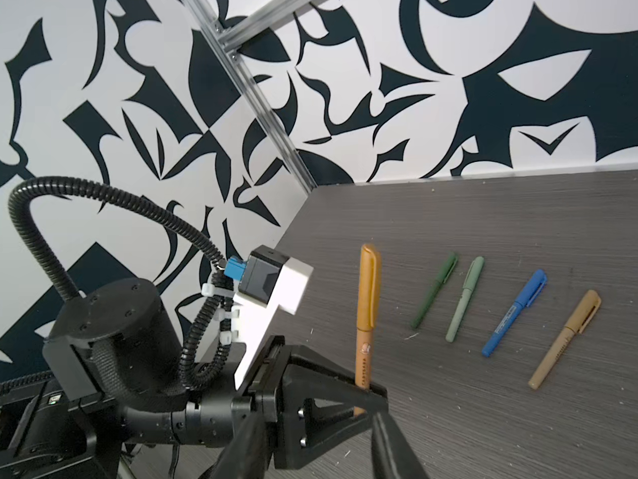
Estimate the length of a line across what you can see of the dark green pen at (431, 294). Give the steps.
True size ≈ 13.6 cm
Opposite edges: (413, 328), (455, 253)
Size in the image = sqrt((455 - 413)^2 + (328 - 253)^2) = 86 px
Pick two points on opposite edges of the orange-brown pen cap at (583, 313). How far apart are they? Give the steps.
True size ≈ 5.4 cm
Opposite edges: (572, 330), (597, 293)
Size in the image = sqrt((597 - 572)^2 + (330 - 293)^2) = 45 px
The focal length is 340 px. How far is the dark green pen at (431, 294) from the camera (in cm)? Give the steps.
Depth = focal length * true size / size in the image = 340 * 13.6 / 86 = 53.8 cm
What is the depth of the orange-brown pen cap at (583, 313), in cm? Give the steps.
Depth = focal length * true size / size in the image = 340 * 5.4 / 45 = 40.8 cm
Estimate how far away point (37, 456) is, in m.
0.223
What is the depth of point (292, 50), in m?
0.720
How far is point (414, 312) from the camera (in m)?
0.532
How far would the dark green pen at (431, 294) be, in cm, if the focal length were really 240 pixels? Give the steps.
Depth = focal length * true size / size in the image = 240 * 13.6 / 86 = 38.0 cm
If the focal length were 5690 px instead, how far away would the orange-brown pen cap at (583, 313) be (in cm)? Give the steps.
Depth = focal length * true size / size in the image = 5690 * 5.4 / 45 = 682.8 cm
